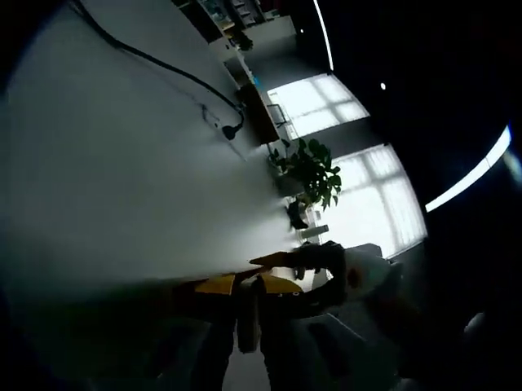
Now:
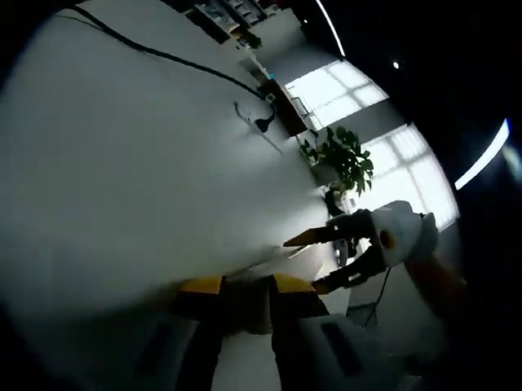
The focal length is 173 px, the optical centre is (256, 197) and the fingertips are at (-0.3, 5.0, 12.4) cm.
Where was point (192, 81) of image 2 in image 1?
[163, 83]
